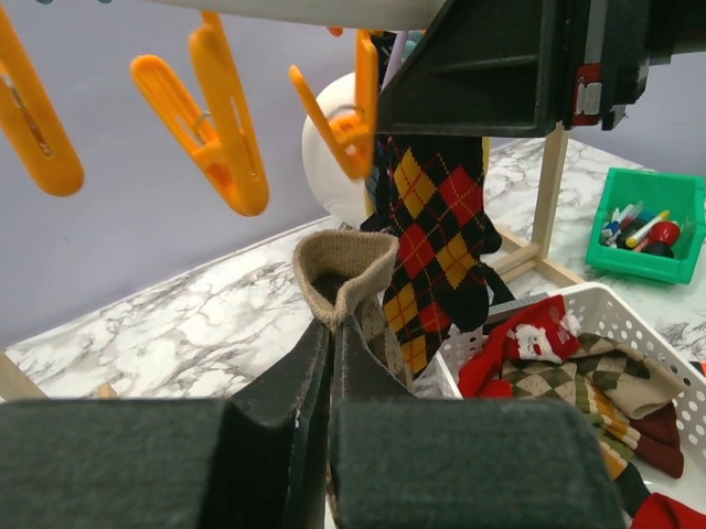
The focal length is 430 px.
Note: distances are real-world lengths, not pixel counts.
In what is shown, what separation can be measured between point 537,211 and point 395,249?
0.473 metres

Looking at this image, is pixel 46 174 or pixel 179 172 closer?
pixel 46 174

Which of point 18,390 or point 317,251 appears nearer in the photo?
point 317,251

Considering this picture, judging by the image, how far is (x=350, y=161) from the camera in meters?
0.182

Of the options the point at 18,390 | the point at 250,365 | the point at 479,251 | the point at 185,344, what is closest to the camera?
the point at 479,251

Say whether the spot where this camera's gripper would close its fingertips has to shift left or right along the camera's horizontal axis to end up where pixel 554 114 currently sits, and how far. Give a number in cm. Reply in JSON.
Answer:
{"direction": "right", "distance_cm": 7.2}

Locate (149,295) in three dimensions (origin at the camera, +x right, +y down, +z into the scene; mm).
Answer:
(-339, 42, 703)

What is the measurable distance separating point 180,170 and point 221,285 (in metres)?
0.190

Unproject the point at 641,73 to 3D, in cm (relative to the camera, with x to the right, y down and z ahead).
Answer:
(8.4, -5.8, 12.5)

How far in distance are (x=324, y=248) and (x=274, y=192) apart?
60.3 centimetres

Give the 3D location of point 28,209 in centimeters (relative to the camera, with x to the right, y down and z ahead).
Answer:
(-45.5, -8.3, 59.1)

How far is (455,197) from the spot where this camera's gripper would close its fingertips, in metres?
0.147

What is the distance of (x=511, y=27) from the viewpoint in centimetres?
14.1

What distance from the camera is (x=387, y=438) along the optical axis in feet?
0.103

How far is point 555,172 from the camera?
0.522 meters

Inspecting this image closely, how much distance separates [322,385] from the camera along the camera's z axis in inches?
3.49

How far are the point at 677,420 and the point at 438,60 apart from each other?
42.8cm

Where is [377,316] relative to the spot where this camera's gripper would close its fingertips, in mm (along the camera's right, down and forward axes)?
(16, 1, 35)

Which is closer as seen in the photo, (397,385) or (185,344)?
(397,385)

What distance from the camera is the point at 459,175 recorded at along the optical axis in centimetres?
25.4

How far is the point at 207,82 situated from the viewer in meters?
0.120

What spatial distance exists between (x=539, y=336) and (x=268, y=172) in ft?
1.618

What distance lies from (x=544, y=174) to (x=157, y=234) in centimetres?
58.2

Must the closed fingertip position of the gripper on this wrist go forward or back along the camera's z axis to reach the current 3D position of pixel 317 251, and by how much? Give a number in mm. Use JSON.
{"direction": "forward", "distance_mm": 21}

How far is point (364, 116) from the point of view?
0.175 meters

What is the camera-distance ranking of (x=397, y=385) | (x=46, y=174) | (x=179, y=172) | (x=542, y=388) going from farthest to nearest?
(x=179, y=172)
(x=542, y=388)
(x=46, y=174)
(x=397, y=385)

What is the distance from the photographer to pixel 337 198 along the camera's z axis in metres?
0.662
